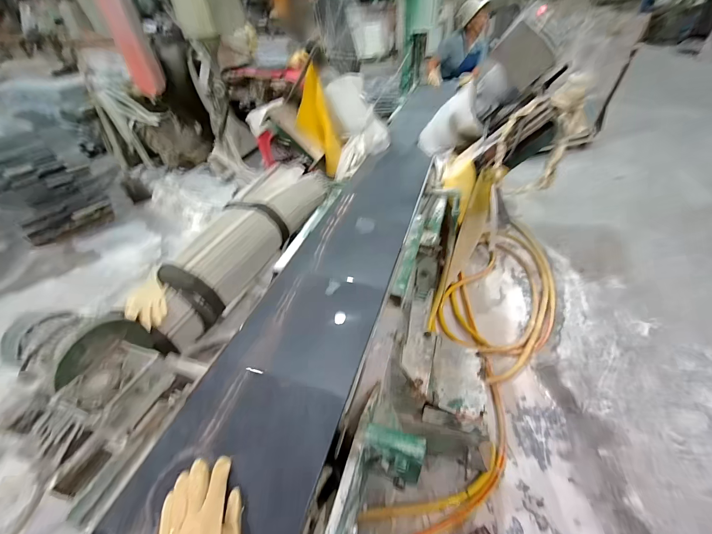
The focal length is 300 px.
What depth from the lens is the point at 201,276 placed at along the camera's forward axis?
1010mm

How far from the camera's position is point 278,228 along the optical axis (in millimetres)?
1218

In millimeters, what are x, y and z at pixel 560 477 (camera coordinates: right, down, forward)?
(774, 797, 1151)

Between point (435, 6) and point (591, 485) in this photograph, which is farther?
point (435, 6)

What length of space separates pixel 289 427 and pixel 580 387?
1.47m

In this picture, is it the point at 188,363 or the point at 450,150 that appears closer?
the point at 188,363

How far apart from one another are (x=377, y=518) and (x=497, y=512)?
42.9 cm

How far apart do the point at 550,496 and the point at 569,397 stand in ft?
1.49

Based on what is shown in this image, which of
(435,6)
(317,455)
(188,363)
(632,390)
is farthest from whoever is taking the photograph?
(435,6)

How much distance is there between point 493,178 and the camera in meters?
1.22

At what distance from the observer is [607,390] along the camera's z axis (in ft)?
4.67

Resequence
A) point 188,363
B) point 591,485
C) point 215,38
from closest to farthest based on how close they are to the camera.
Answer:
1. point 188,363
2. point 591,485
3. point 215,38

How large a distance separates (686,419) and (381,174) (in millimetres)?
1851

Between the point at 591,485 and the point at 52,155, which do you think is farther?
the point at 52,155

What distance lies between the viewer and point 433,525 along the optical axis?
1.05 metres

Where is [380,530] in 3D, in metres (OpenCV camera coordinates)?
(0.082, 0.891, 1.030)

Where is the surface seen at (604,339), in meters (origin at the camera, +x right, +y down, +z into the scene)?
(1.292, 0.380, 1.585)

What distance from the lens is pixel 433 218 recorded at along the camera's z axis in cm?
117.0

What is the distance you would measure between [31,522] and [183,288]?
3.175ft

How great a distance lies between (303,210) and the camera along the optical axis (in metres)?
1.27

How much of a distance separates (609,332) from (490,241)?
81.1cm

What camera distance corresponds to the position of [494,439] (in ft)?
4.10

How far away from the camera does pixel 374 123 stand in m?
1.51
